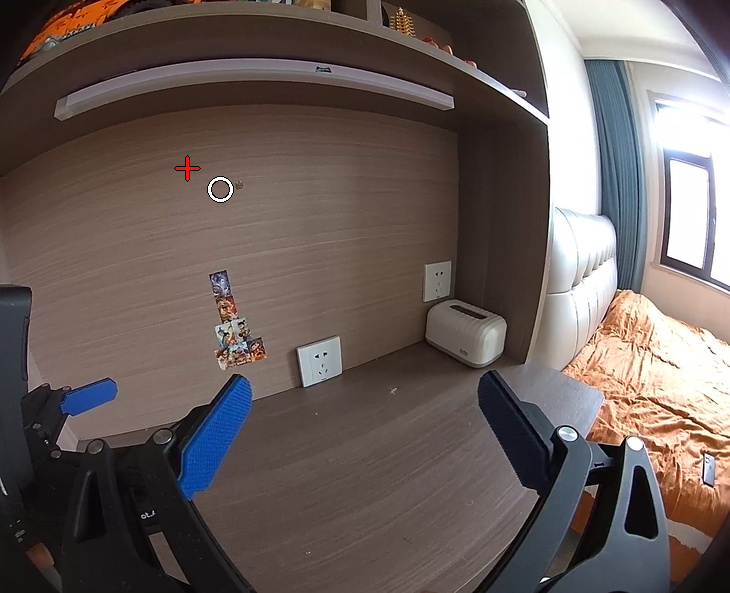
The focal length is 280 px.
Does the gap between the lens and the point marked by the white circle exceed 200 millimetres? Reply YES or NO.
YES
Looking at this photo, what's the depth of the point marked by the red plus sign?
302 millimetres
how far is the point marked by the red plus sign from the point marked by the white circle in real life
61 millimetres
